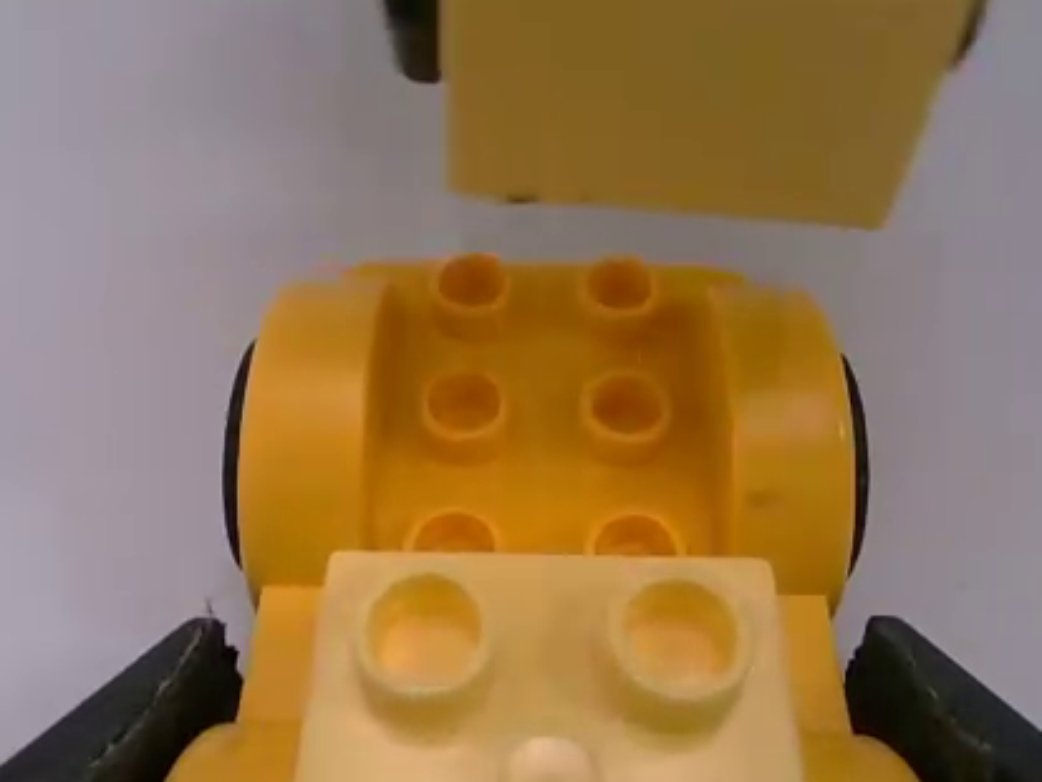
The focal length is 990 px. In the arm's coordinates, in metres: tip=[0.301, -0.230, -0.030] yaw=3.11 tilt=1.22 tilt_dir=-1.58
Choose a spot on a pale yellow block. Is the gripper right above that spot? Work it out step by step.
Pale yellow block: at (551, 765)
Where the gripper would land: (528, 679)
Gap right in the picture ≈ 0.003 m
Gap up in the picture ≈ -0.019 m
Picture right, in the arm's axes = (cos(yaw), sin(yaw)) = (cos(3.11), sin(3.11)) = (-1.000, 0.032)
Picture up, in the arm's axes = (-sin(yaw), cos(yaw)) = (-0.032, -1.000)
Move = gap right × picture right + gap up × picture up = 0.003 × (-1.000, 0.032) + (-0.019) × (-0.032, -1.000) = (-0.002, 0.019) m
New position = tip + move = (0.301, -0.230) + (-0.002, 0.019) = (0.299, -0.211) m
Length of the move = √((-0.002)² + 0.019²) = 0.019 m
Lined up (within 0.02 m)? 0.019 < 0.02, so yes
